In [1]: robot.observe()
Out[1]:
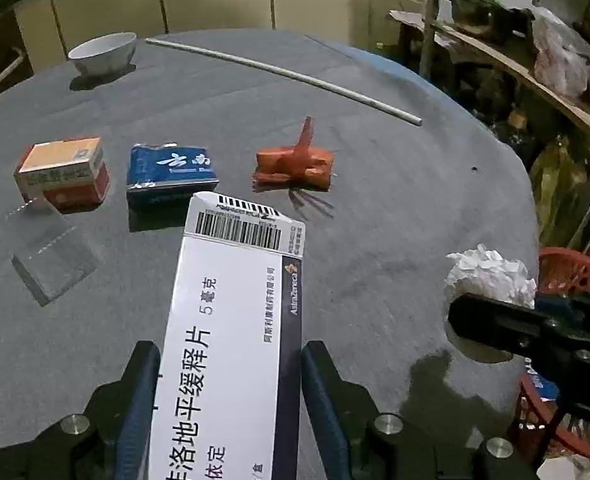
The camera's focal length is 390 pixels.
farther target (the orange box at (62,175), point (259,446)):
orange box at (62,175)
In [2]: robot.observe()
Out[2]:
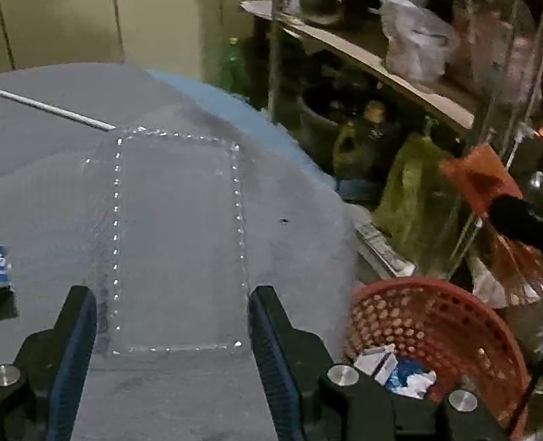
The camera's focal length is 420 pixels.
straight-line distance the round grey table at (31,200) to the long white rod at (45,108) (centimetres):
23.1
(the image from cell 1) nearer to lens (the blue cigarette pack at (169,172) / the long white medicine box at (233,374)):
long white medicine box
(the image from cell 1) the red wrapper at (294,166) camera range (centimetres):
33.5
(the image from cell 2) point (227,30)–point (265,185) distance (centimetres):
137.9
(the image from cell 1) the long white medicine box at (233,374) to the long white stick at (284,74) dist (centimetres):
49.6
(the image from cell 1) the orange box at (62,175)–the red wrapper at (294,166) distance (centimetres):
20.8
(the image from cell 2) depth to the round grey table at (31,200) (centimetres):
41.7
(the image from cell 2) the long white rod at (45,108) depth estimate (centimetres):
56.8
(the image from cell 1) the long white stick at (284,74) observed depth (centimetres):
52.4
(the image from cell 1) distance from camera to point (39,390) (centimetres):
19.8
